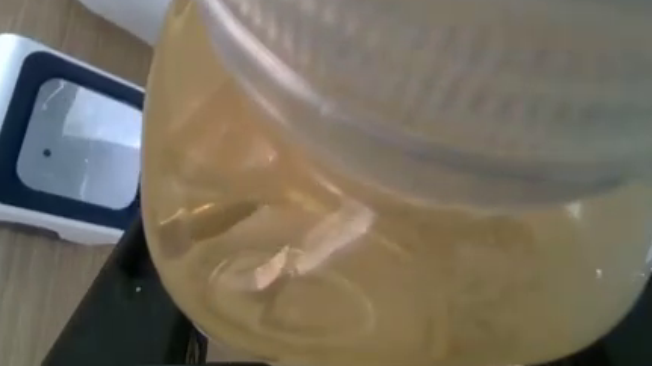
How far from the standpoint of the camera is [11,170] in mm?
244

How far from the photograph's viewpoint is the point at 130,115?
0.979 ft

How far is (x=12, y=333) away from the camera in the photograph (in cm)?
24.9

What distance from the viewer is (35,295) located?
0.859 ft

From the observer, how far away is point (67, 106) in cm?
26.8

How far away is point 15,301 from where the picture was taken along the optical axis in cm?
25.4

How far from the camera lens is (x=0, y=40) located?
24.9 centimetres

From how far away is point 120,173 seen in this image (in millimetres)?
292

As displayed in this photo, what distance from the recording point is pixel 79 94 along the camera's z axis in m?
0.274
